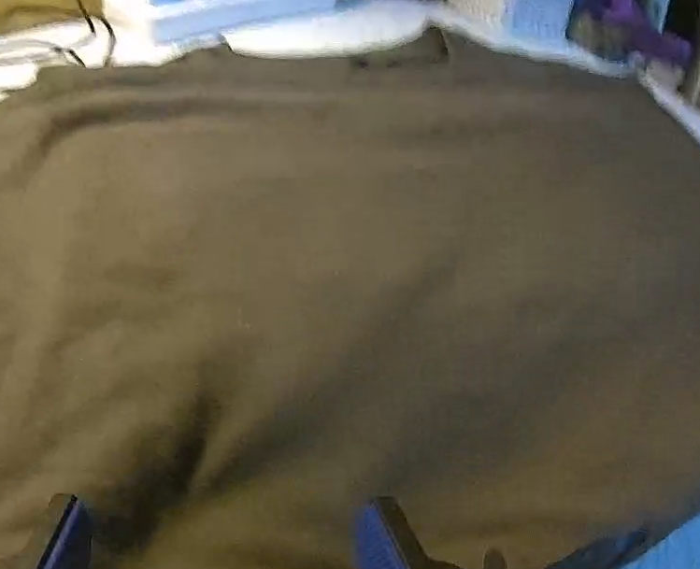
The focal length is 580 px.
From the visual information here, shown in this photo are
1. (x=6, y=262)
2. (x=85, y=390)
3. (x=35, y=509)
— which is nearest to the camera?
(x=35, y=509)

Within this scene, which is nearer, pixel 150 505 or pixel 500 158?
pixel 150 505

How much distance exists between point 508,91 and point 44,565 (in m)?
0.37

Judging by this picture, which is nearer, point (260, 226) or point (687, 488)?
point (687, 488)

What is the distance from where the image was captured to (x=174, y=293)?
176 mm

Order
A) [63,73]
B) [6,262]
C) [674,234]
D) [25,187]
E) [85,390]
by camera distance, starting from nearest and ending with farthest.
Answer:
[85,390] < [6,262] < [25,187] < [63,73] < [674,234]

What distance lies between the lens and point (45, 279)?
0.18 metres

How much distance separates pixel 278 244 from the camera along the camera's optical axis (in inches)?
8.08

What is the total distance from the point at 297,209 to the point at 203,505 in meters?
0.12

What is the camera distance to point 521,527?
0.469ft

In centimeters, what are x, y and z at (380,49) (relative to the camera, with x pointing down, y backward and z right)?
(-16.3, -37.8, 2.7)

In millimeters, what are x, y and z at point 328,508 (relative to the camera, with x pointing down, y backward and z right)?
(55, -135, -4)

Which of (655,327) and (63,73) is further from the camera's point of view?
(63,73)

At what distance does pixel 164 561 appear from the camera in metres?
0.12

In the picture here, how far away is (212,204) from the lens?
0.706 ft

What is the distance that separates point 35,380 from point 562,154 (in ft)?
0.95

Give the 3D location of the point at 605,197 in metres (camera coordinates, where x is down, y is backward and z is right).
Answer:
(-0.050, -0.295, 0.142)

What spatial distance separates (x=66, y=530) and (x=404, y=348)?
0.12 m

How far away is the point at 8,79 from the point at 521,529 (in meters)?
0.36

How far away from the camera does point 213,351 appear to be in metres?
0.16

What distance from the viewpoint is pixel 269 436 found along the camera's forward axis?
14.6cm

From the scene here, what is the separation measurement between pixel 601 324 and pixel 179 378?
16.2 centimetres

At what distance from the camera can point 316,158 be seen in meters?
0.25
